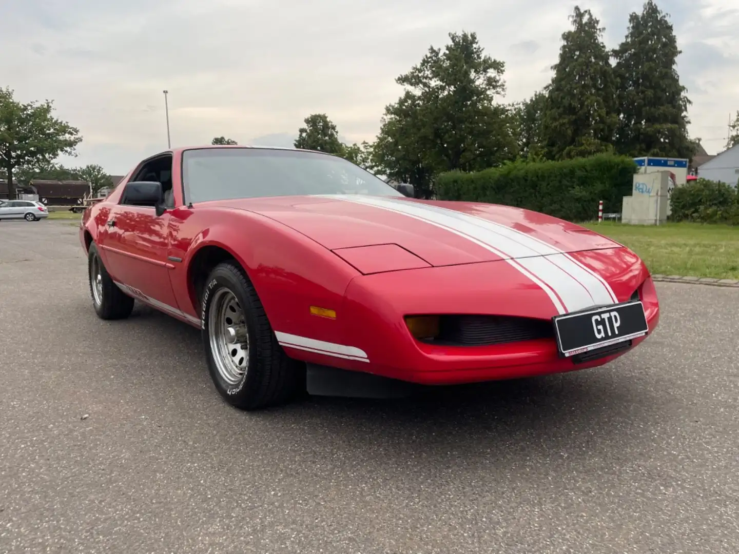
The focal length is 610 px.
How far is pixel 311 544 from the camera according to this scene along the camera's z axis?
1.71 meters

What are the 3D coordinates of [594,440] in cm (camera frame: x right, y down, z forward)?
(87, 63, 236)

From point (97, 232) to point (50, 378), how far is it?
1632 mm

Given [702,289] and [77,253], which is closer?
[702,289]

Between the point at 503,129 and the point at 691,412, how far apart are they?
4054cm

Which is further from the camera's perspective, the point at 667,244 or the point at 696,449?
the point at 667,244

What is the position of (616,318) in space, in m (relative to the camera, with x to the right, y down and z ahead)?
(0.93, 0.16, 2.29)

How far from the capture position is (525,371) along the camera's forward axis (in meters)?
2.12

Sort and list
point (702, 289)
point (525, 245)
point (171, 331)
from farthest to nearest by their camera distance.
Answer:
1. point (702, 289)
2. point (171, 331)
3. point (525, 245)

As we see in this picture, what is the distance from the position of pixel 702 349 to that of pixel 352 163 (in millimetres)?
2521

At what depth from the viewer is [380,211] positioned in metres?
2.89

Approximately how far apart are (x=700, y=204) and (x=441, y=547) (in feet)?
65.5

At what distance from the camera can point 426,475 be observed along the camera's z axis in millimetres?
2105

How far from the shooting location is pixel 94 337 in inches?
168

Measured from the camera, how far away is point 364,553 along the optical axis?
1.66 metres

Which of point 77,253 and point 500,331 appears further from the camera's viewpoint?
point 77,253

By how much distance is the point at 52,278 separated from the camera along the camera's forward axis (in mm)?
7379

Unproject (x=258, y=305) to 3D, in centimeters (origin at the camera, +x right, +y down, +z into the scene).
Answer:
(-45, 12, 250)

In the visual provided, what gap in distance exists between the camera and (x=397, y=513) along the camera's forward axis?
186 centimetres

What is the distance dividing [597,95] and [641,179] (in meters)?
27.8

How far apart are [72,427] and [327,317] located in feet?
4.26

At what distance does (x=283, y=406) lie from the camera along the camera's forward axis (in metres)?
2.74

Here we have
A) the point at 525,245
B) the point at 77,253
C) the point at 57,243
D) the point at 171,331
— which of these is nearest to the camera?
the point at 525,245
